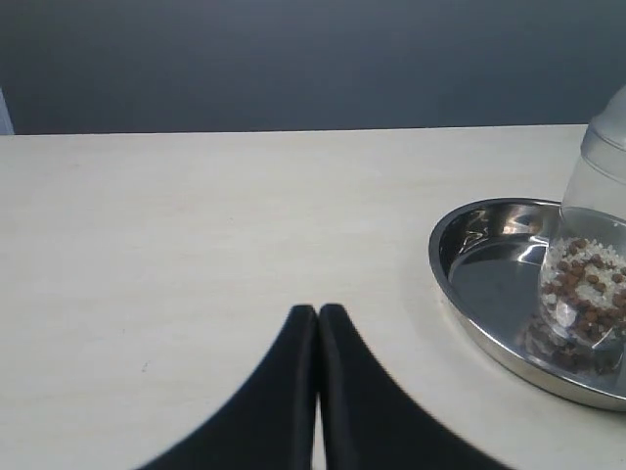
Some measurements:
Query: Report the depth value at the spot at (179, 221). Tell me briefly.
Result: Around 48.8 centimetres.
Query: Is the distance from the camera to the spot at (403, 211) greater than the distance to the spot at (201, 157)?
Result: Nope
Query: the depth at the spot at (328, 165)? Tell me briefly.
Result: 61.5 centimetres.
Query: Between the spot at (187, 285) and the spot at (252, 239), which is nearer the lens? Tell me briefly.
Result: Pretty sure it's the spot at (187, 285).
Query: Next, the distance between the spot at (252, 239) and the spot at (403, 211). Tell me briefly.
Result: Roughly 17.0 centimetres in a straight line.
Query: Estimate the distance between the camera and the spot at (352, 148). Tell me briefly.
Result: 66.8 centimetres or so.
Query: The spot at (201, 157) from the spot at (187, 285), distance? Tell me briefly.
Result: That's roughly 25.6 centimetres.
